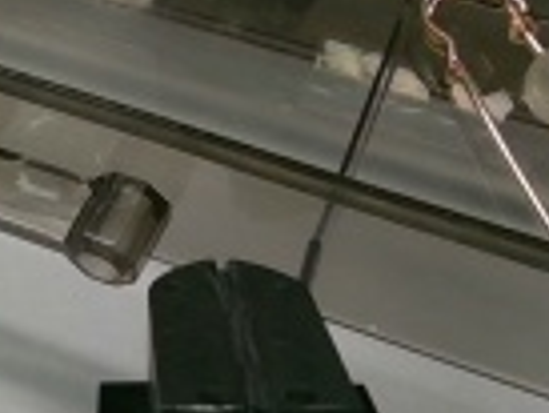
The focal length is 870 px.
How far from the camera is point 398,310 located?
98 mm

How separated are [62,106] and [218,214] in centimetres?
2.2

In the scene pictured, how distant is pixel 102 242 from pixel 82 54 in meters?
0.094

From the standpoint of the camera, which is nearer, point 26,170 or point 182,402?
point 182,402

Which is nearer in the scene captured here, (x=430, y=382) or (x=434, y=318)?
(x=434, y=318)

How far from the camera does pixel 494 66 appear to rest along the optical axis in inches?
6.92

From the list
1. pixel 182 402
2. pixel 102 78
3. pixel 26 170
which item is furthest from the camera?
pixel 102 78

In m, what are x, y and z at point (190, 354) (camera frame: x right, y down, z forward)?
(-0.008, 0.014, 0.083)

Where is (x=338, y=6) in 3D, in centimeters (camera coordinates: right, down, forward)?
(1.2, -3.9, 17.9)

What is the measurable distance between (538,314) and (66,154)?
58 millimetres

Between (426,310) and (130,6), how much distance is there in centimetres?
11.4

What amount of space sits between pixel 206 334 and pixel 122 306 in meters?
0.065

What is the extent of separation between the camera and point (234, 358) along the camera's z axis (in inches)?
3.25

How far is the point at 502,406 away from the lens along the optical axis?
0.146 metres

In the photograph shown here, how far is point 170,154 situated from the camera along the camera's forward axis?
0.323 ft

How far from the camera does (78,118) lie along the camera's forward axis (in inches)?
3.88

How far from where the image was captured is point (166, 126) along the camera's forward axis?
9.8 cm

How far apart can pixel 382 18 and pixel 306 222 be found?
88mm

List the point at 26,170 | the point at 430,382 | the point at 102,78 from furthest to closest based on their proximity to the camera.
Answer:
the point at 102,78 → the point at 430,382 → the point at 26,170

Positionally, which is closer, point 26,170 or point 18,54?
point 26,170

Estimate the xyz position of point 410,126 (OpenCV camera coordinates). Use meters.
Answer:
(0.026, -0.016, 0.182)

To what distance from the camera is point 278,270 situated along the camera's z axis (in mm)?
95

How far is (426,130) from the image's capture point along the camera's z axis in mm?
182
